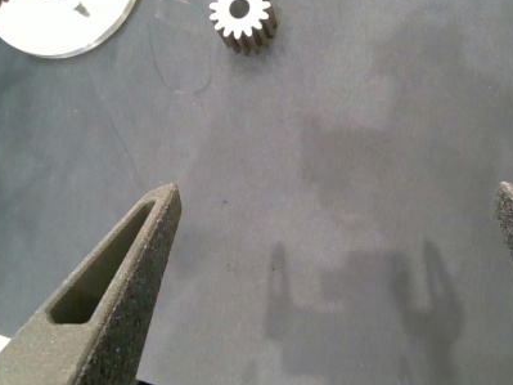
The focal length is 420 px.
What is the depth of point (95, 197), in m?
0.31
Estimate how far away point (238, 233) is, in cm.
29.7
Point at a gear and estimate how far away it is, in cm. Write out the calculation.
Location: (243, 16)
Endpoints: (215, 27), (271, 6)
Size in pixels = sqrt((271 - 215)^2 + (27 - 6)^2) = 60 px
Actual size: about 4.0 cm
Depth = focal length * actual size / size in pixels = 420 * 4.0 / 60 = 28.0 cm
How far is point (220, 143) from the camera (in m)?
0.30
